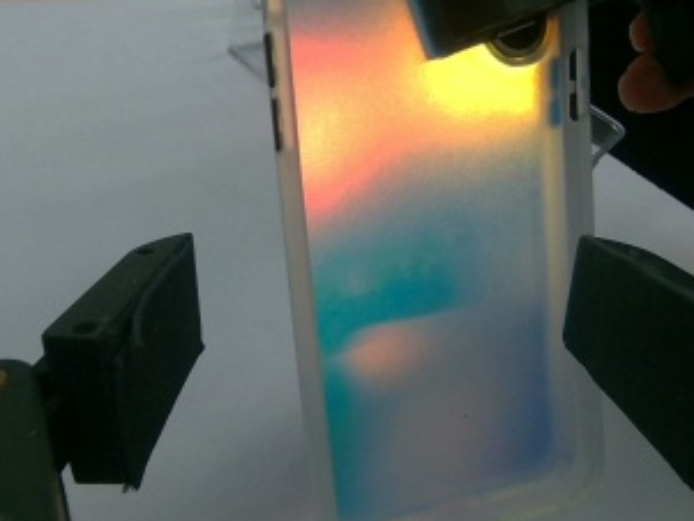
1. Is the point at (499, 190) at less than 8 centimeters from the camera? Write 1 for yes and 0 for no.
0
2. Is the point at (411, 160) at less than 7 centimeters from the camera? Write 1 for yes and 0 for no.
0
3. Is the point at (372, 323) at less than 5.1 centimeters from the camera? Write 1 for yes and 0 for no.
0
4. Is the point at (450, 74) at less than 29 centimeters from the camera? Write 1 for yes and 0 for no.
1
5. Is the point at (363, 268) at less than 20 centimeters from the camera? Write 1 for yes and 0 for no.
1
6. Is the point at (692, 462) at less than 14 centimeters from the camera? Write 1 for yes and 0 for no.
1
